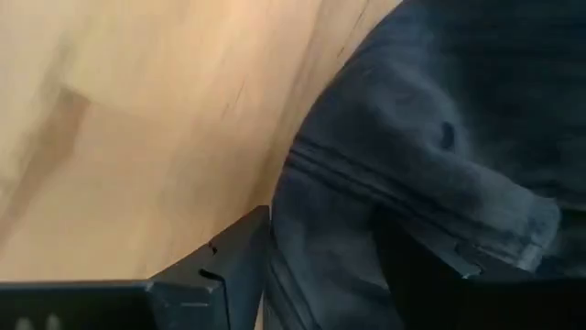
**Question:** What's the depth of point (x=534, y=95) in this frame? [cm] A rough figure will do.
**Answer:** It's roughly 12 cm from the lens.

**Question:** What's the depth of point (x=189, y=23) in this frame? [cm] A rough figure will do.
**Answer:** It's roughly 12 cm from the lens.

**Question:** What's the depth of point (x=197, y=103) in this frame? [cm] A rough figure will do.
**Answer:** It's roughly 12 cm from the lens.

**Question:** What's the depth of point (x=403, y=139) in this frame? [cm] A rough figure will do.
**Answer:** It's roughly 10 cm from the lens.

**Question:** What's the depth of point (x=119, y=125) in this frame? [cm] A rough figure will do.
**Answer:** It's roughly 12 cm from the lens.

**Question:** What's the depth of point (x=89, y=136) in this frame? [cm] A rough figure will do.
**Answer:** It's roughly 12 cm from the lens.

